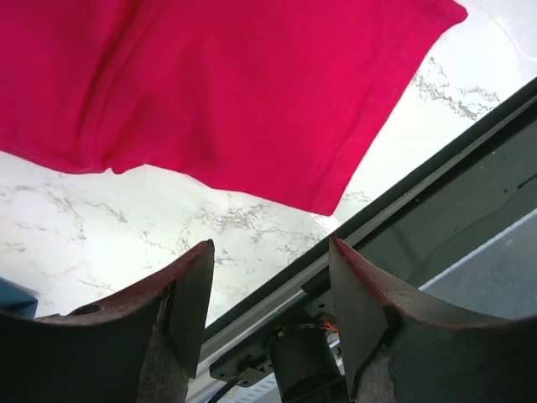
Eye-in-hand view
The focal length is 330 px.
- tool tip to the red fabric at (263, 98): 10 cm
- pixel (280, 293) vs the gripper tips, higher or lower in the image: lower
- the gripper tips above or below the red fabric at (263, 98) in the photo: below
